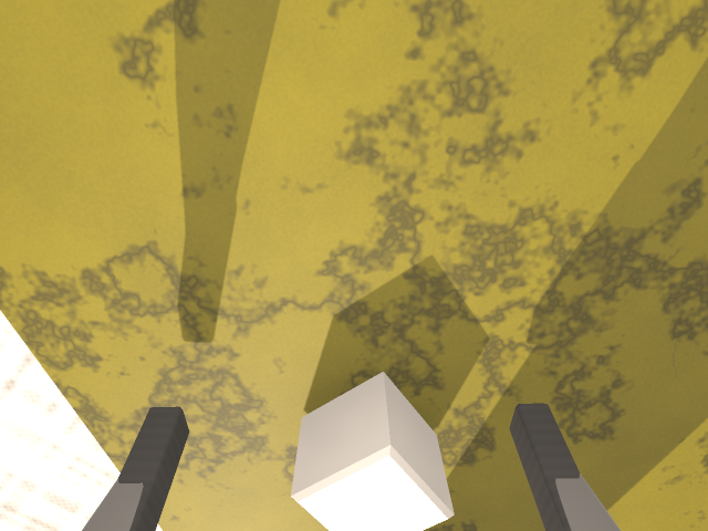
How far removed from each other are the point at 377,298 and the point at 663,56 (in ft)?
0.256

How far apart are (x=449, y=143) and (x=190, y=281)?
0.226ft

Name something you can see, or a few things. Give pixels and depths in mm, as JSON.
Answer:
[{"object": "block", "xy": [371, 464], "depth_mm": 98}]

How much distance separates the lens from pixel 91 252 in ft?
0.351

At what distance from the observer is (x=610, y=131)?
0.096 m

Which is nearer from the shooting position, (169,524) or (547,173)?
(547,173)

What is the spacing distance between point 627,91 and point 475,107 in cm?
3.1

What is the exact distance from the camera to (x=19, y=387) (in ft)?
0.407

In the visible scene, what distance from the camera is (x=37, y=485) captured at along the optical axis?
0.140 meters

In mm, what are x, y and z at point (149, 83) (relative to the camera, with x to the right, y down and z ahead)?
(-41, -37, 91)

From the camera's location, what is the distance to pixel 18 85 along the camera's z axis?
0.300 feet

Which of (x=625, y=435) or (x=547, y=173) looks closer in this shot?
(x=547, y=173)

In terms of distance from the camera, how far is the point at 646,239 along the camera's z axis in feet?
0.348

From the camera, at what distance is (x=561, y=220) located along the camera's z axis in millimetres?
104

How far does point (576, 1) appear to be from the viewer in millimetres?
86

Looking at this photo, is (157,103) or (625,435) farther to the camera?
(625,435)

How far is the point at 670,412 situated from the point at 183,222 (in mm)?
142

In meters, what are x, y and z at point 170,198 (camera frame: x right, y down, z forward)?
(-0.041, -0.015, 0.102)
